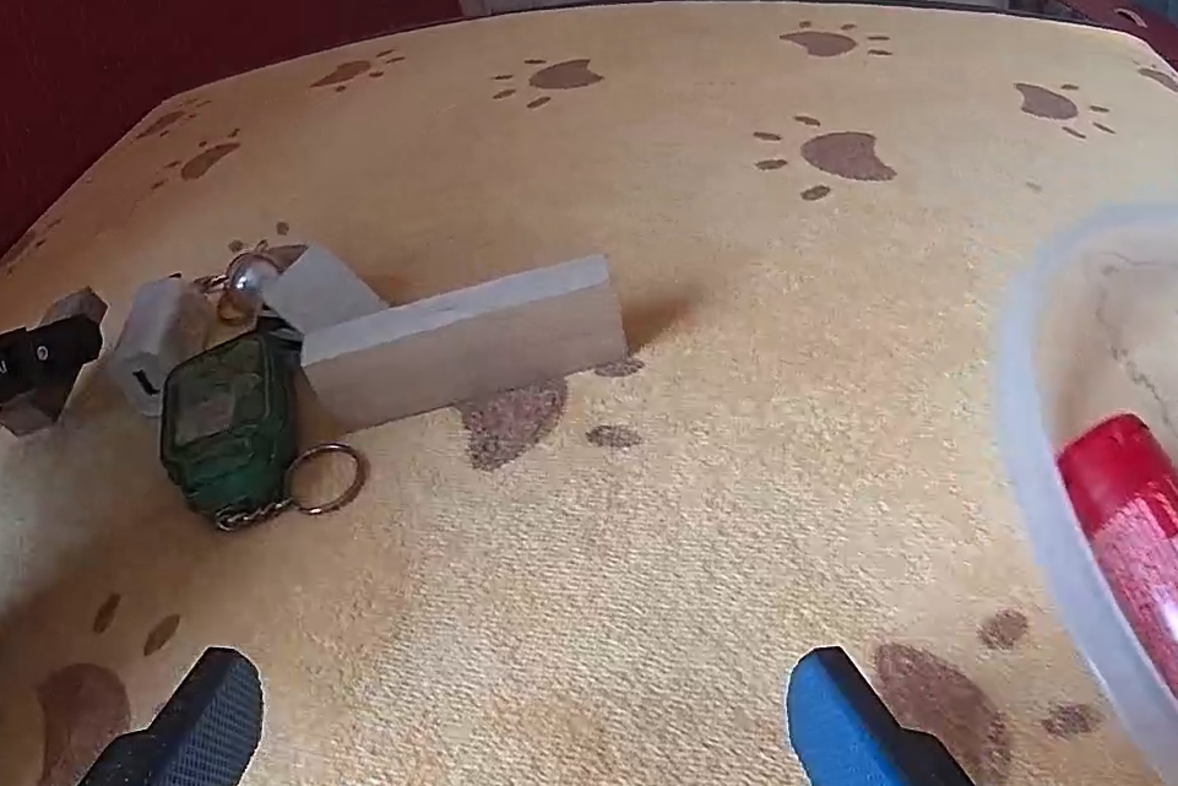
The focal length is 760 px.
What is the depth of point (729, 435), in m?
0.20
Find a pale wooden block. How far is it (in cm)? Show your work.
Pixel: (548, 323)
Edge pixels: (311, 385), (618, 304)
Size in the image = sqrt((618 - 311)^2 + (385 - 304)^2) = 318 px
Physical size ≈ 8.9 cm
Depth = focal length * physical size / size in the image = 760 * 8.9 / 318 = 21.3 cm
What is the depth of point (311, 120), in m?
0.41
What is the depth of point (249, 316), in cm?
27.9
